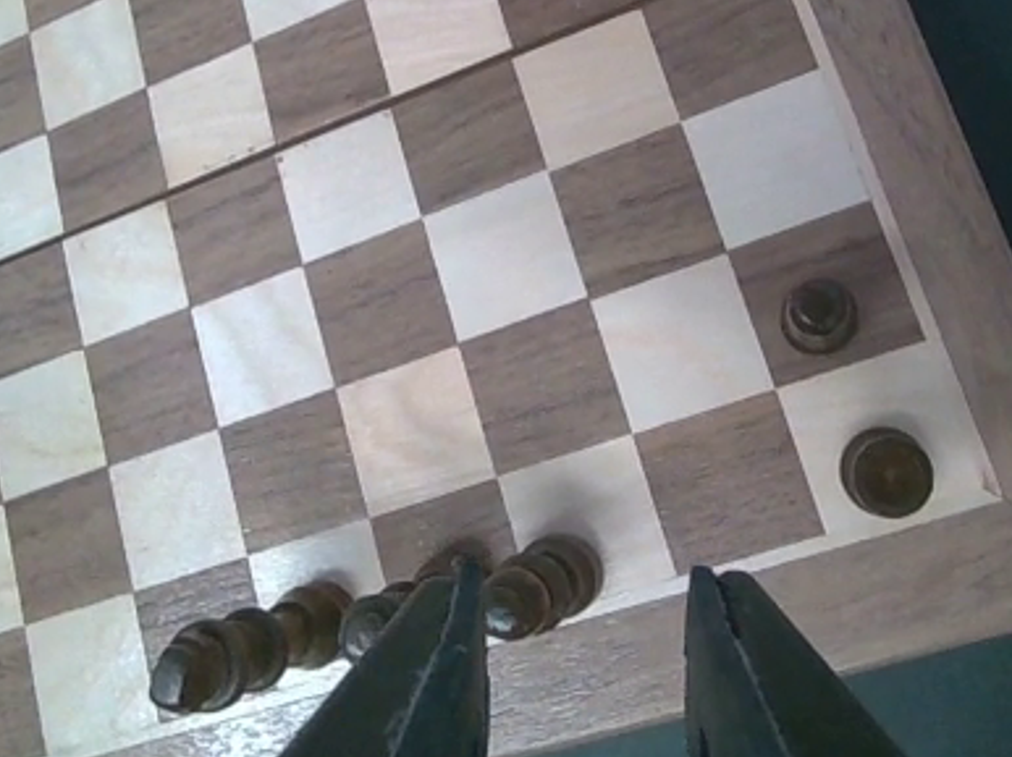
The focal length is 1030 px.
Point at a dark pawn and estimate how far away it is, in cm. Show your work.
Location: (541, 588)
Endpoints: (519, 555), (560, 622)
Apparent size = sqrt((560 - 519)^2 + (622 - 555)^2) = 79 px
True size ≈ 1.4 cm
Depth = focal length * true size / apparent size = 1030 * 1.4 / 79 = 18.3 cm
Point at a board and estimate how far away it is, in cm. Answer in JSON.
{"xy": [465, 305], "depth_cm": 22.5}
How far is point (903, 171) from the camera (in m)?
0.206
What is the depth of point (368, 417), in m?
0.227
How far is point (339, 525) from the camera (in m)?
0.225
